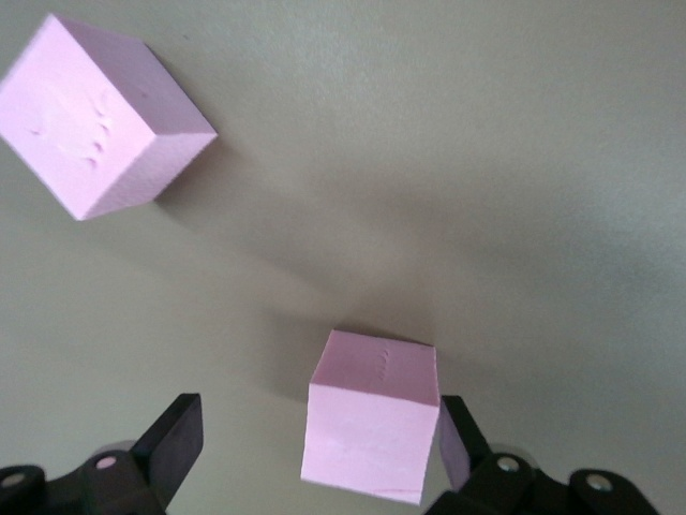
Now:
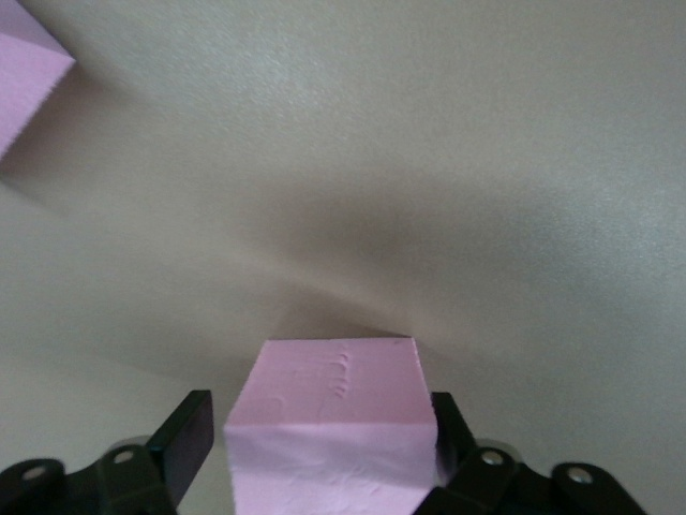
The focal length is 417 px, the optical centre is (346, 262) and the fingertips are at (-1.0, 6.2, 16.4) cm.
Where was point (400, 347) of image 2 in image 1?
[424, 352]
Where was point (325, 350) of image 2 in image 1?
[373, 345]
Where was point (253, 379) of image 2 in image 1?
[326, 359]
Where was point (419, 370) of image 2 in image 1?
[434, 371]
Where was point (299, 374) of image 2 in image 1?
[355, 358]
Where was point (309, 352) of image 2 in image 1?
[362, 344]
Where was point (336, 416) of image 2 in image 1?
[378, 390]
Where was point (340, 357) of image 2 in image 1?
[383, 352]
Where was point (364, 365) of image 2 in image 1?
[399, 360]
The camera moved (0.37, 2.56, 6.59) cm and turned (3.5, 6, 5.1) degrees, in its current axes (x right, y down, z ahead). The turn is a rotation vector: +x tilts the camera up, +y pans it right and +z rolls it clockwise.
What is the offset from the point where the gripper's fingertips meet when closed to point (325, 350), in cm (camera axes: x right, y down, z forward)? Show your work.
Match in image 1: (373, 345)
Lens distortion: small
Without the rotation = (373, 345) rotated by (-3.5, -6, -5.1) degrees = (338, 371)
Disparity in y = 371 - 350 = 21 px
Pixels from centre = 371 - 262 = 109 px
Depth = (focal length * move down - pixels from centre * move ahead) / disparity = (417 * 2.56 - 109 * 6.59) / 21 = (1067.52 - 718.31) / 21 = 349.21 / 21 = 16.6 cm
Right of the camera = (x - centre x) * depth / focal length = (325 - 346) * 16.6 / 417 = -0.8 cm
Down from the camera = (y - centre y) * depth / focal length = (350 - 262) * 16.6 / 417 = 3.5 cm
Offset = (right, down, depth) - fingertips = (-0.8, 3.5, 16.6) - (-1.0, 6.2, 16.4) = (0.2, -2.7, 0.2) cm
Between the fingers? no
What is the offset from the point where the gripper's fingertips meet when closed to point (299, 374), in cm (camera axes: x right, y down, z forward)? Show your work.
Match in image 1: (355, 358)
Lens distortion: small
Without the rotation = (355, 358) rotated by (-3.5, -6, -5.1) degrees = (321, 386)
Disparity in x = 321 - 299 = 22 px
Pixels from centre = 321 - 346 = -25 px
Depth = (focal length * move right - pixels from centre * move ahead) / disparity = (417 * 0.37 - (-25) * 6.59) / 22 = (154.29 - (-164.75)) / 22 = 319.04 / 22 = 14.5 cm
Right of the camera = (x - centre x) * depth / focal length = (299 - 346) * 14.5 / 417 = -1.6 cm
Down from the camera = (y - centre y) * depth / focal length = (374 - 262) * 14.5 / 417 = 3.9 cm
Offset = (right, down, depth) - fingertips = (-1.6, 3.9, 14.5) - (-1.0, 6.2, 16.4) = (-0.6, -2.3, -1.9) cm
Between the fingers? no
